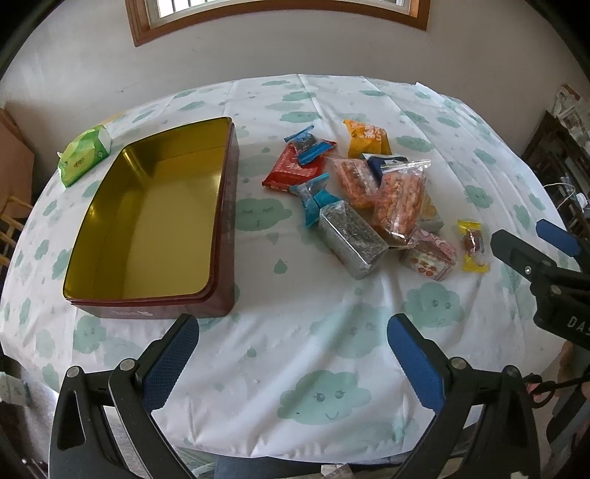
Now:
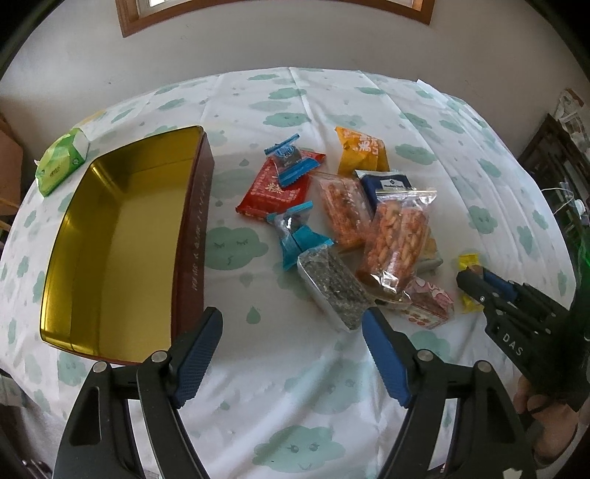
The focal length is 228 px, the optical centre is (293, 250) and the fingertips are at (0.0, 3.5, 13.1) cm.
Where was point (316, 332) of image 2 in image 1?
[337, 279]
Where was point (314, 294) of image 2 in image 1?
[334, 243]
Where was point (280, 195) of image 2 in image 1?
[300, 171]
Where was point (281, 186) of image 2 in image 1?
[301, 165]
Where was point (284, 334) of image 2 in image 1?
[308, 281]
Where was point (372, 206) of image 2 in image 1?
[378, 178]
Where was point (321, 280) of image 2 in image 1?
[340, 226]
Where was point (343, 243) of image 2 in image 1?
[356, 204]
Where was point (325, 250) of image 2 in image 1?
[342, 204]
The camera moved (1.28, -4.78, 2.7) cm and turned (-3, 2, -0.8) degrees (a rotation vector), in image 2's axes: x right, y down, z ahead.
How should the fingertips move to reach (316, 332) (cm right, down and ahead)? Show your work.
Match in image 1: (337, 279)
Lens distortion: small
With the camera's turn undone = (337, 279) rotated by (3, -2, 0.8) degrees = (328, 267)
Parallax in y = 267 − 332 = -65 px
Pixels from centre = 267 − 250 = 17 px
Depth = (focal length × move down − pixels from centre × move ahead) / parallax = (228 × (-4.78) − 17 × 2.7) / (-65) = (-1089.84 − 45.9) / (-65) = -1135.74 / (-65) = 17.5 cm
Right of the camera ≈ 1.9 cm
Down from the camera ≈ 6.6 cm
From the fingertips = (right, down, depth) − fingertips = (1.9, 6.6, 17.5) − (0.0, 3.5, 13.1) = (1.9, 3.1, 4.4) cm
Would the fingertips close on that exact spot? no
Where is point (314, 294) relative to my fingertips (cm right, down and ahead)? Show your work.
Match in image 1: (334, 243)
Lens distortion: small
With the camera's turn undone = (334, 243) rotated by (3, -2, 0.8) degrees = (326, 232)
Parallax in y = 232 − 294 = -62 px
Pixels from centre = 232 − 250 = -18 px
Depth = (focal length × move down − pixels from centre × move ahead) / parallax = (228 × (-4.78) − (-18) × 2.7) / (-62) = (-1089.84 − (-48.6)) / (-62) = -1041.24 / (-62) = 16.8 cm
Right of the camera = (x − centre x) × depth / focal length = (314 − 293) × 16.8 / 228 = 1.5 cm
Down from the camera = (y − centre y) × depth / focal length = (294 − 250) × 16.8 / 228 = 3.2 cm
From the fingertips = (right, down, depth) − fingertips = (1.5, 3.2, 16.8) − (0.0, 3.5, 13.1) = (1.5, -0.3, 3.7) cm
Would the fingertips close on that exact spot? no
